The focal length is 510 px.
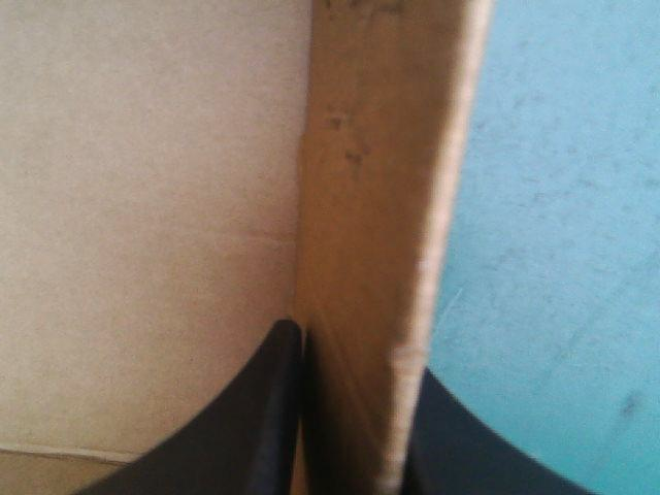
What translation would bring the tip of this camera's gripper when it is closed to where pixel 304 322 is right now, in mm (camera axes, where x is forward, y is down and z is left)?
(14, -6, 8)

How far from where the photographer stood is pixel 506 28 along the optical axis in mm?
151

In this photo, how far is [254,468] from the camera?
0.06 metres

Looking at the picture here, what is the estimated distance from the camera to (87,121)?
0.506 ft

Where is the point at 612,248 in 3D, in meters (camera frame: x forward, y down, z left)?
(0.162, 0.008, -0.089)

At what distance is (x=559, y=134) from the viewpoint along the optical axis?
0.16m

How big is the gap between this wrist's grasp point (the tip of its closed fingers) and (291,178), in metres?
0.06

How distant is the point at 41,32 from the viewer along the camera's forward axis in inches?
5.91

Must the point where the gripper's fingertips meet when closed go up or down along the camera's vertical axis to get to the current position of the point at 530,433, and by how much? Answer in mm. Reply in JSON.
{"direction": "down", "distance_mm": 38}

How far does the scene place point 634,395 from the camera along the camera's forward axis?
170 mm

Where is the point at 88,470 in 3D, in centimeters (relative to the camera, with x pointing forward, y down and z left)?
(17.3, 8.3, 8.1)

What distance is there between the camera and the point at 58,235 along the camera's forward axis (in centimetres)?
16.1

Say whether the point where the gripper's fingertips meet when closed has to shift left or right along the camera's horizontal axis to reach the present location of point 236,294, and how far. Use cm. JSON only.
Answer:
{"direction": "left", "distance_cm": 3.1}

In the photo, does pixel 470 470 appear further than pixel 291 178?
No

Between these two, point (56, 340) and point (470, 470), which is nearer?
point (470, 470)

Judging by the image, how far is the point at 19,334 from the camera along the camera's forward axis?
166 millimetres

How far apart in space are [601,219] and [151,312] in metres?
0.15

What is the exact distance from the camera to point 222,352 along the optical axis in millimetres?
167

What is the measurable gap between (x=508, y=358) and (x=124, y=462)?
0.13 meters

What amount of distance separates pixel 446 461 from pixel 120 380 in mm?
133

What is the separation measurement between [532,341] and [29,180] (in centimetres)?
16.6

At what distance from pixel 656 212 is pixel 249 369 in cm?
13.7

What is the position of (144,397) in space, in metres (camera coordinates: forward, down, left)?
(0.170, 0.057, 0.061)

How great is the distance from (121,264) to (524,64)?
0.453ft
